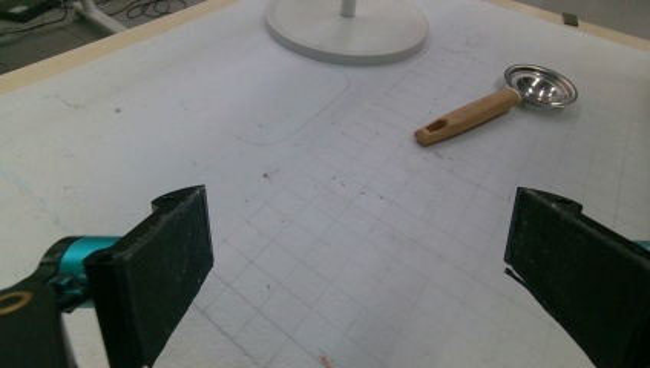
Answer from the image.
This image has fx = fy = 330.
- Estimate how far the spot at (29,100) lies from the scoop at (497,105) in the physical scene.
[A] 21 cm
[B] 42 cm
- [B] 42 cm
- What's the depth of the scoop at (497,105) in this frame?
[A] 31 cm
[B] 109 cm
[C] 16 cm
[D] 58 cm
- [A] 31 cm
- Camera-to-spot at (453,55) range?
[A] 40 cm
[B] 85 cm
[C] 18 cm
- [A] 40 cm
